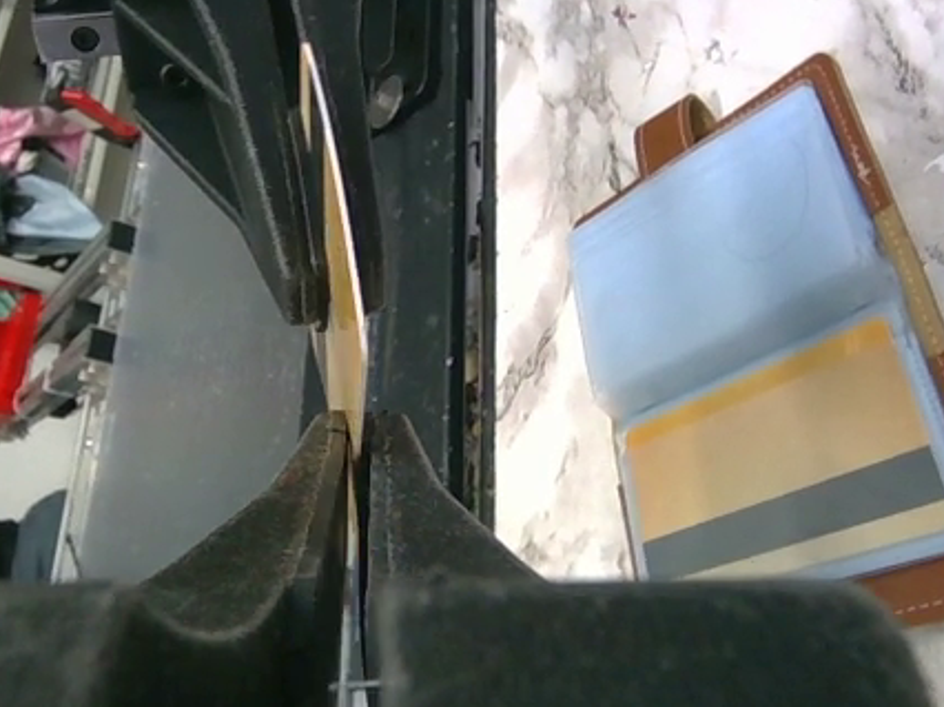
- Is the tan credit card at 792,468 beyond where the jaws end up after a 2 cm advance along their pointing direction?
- yep
